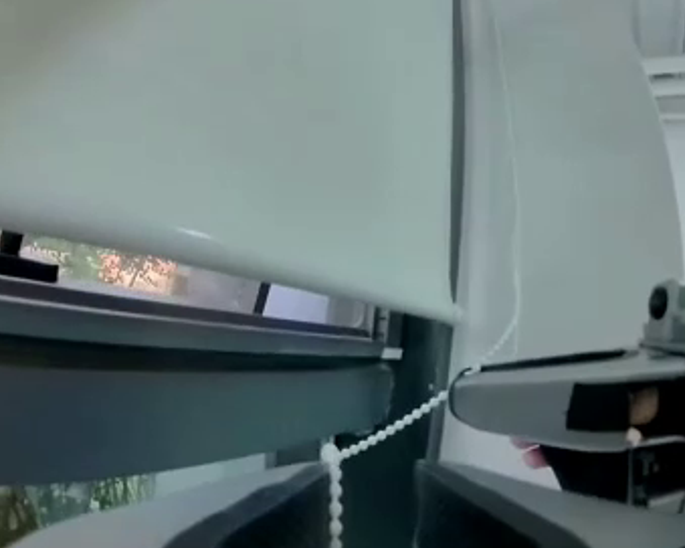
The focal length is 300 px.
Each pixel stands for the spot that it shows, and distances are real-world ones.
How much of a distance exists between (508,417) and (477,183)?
0.301 metres

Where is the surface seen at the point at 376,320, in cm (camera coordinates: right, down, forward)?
(3.4, 4.6, 29.6)

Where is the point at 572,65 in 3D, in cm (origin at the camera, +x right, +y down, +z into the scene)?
(26.6, -26.3, 27.7)

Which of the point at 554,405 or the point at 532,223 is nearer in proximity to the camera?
the point at 554,405

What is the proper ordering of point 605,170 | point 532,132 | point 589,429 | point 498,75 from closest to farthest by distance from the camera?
point 589,429 < point 605,170 < point 532,132 < point 498,75

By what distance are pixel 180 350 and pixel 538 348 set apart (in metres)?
0.299

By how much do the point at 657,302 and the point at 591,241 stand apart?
0.506ft

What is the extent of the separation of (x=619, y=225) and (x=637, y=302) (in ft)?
0.247

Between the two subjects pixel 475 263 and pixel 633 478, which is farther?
pixel 475 263

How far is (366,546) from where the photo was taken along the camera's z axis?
0.285 meters

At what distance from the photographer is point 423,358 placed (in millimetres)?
299

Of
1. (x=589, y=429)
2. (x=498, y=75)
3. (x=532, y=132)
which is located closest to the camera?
(x=589, y=429)

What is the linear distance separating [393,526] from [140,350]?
32.0 centimetres

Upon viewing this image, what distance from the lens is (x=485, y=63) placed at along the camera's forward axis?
1.199ft

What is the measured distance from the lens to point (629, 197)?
0.720 feet

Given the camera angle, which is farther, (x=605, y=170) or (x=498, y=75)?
(x=498, y=75)

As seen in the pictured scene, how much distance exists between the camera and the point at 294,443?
0.715ft

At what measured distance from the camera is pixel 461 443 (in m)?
0.280

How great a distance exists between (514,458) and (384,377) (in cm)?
16.0

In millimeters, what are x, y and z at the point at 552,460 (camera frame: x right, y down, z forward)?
(113, 99, 123)

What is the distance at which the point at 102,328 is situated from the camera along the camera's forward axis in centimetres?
12.6

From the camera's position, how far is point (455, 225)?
13.15 inches

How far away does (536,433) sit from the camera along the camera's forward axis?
98mm
